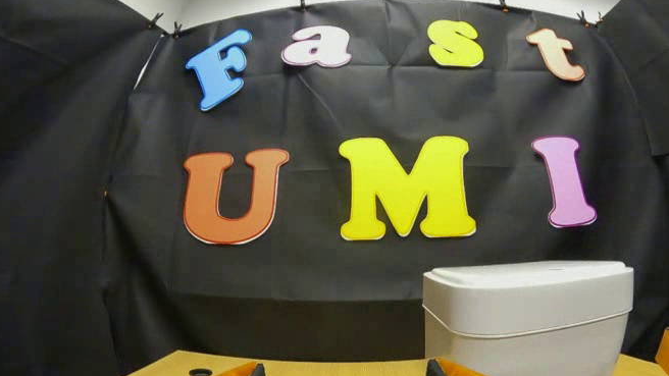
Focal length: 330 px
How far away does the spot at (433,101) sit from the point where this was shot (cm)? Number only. 86.5
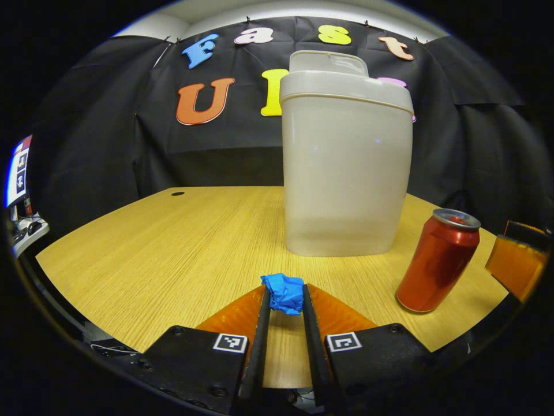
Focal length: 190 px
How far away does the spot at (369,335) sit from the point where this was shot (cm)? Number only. 5.8
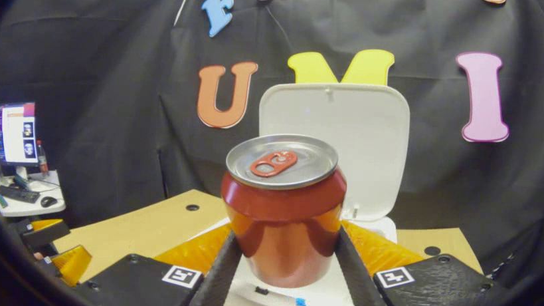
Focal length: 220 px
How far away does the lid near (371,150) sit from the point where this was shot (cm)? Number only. 22.8
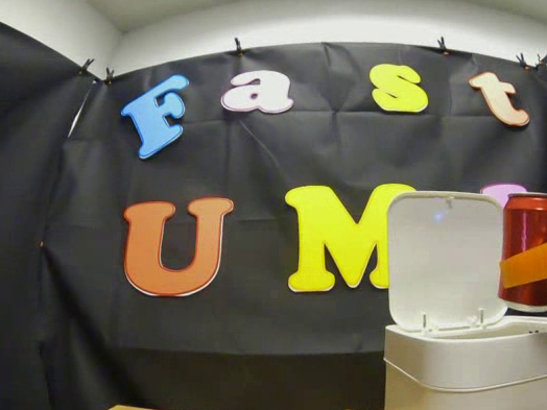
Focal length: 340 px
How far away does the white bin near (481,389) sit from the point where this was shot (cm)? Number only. 18.1
